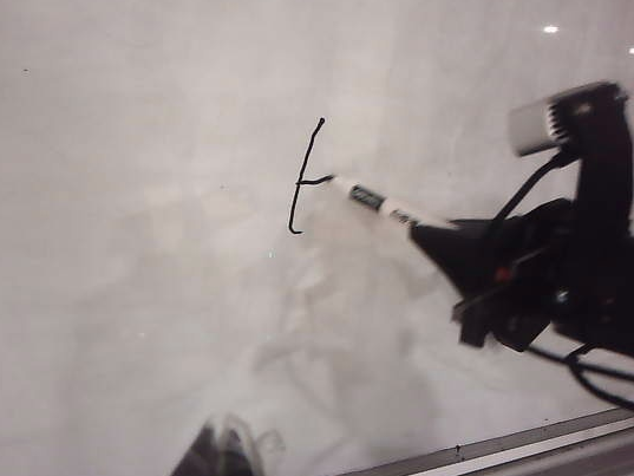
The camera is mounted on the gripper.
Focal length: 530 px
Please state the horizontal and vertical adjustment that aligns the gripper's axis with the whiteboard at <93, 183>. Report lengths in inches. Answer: 4.0 in left / 2.3 in down
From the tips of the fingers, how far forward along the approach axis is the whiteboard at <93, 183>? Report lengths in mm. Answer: 243 mm
